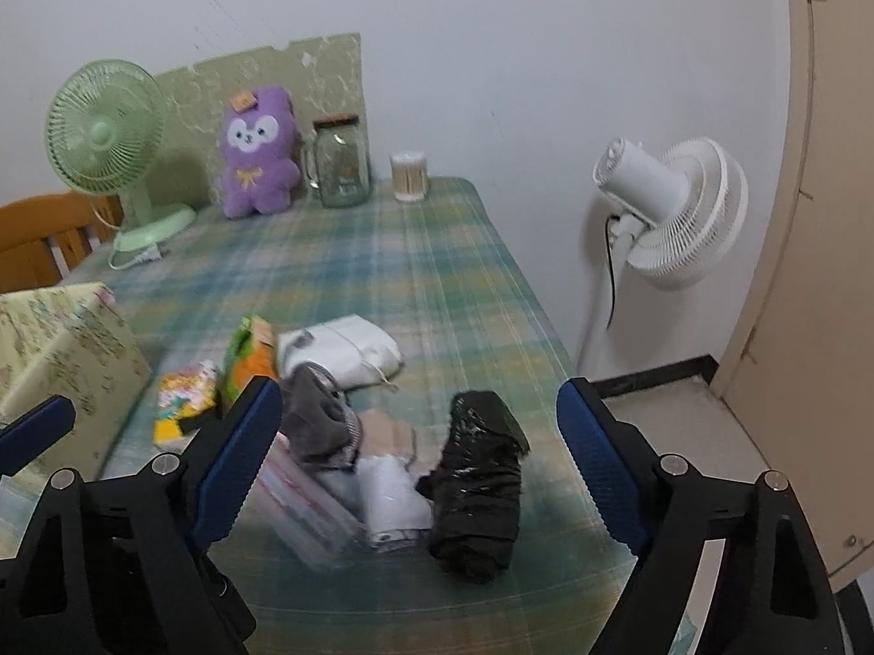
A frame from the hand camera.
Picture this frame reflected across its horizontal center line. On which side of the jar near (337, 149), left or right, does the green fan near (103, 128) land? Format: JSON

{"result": "left"}

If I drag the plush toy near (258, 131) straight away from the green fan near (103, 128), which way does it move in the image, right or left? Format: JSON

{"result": "right"}

